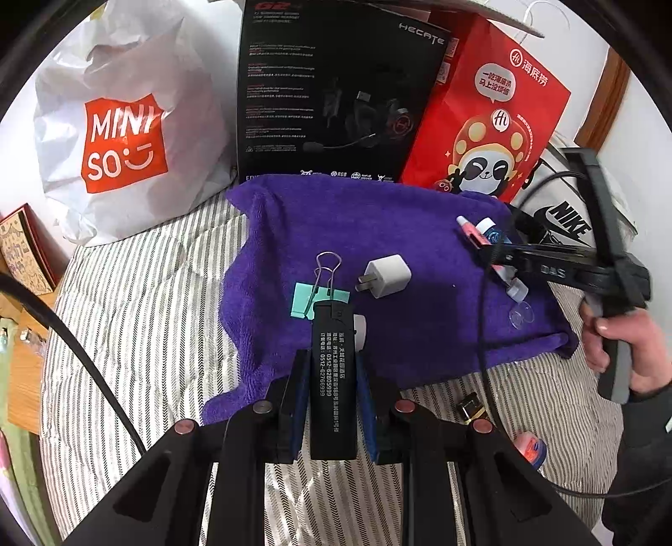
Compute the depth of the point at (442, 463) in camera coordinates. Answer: 5.3 centimetres
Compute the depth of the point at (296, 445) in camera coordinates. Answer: 7.3 centimetres
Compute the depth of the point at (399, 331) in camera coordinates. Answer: 20.7 centimetres
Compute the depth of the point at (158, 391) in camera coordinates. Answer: 15.1 centimetres
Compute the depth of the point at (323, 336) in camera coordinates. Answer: 12.3 centimetres
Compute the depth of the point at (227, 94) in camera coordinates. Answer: 18.0 centimetres
